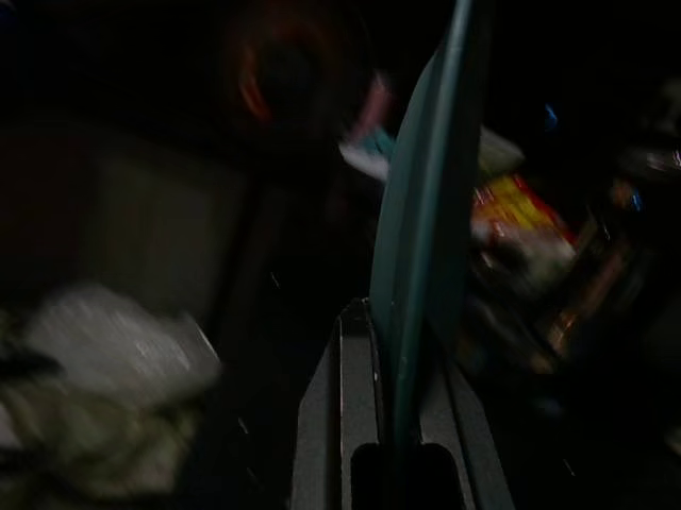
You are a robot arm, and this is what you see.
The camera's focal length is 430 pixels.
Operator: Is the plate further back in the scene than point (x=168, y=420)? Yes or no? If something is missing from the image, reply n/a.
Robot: No
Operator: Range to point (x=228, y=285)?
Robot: Approximately 39.7 in
